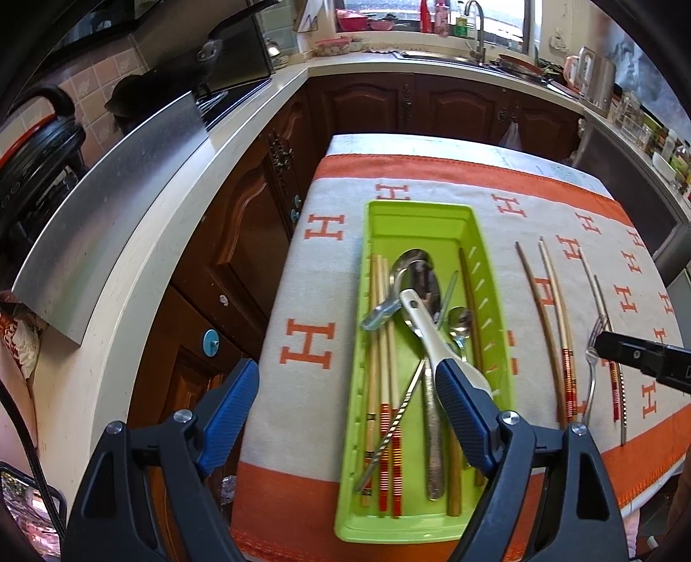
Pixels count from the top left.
The additional distance from the camera to the orange-and-white cloth at (302, 277), beyond the large steel spoon at (421, 277), is 0.05 meters.
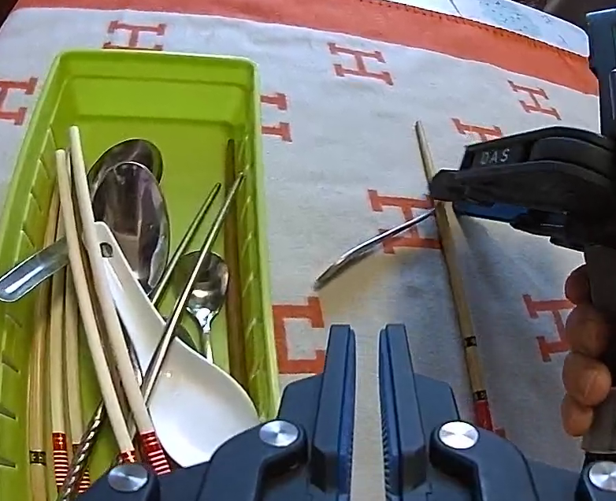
The additional distance from the camera to the white cloth at (362, 125), beyond the curved metal utensil at (352, 257), is 0.06 meters.
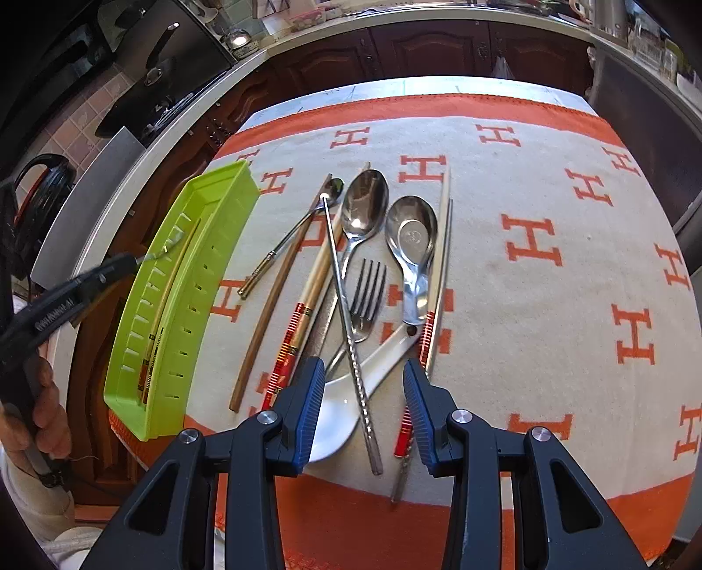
The additional distance from the camera to the surface at (346, 200), beyond the cloth at (548, 272), is 0.05 meters.
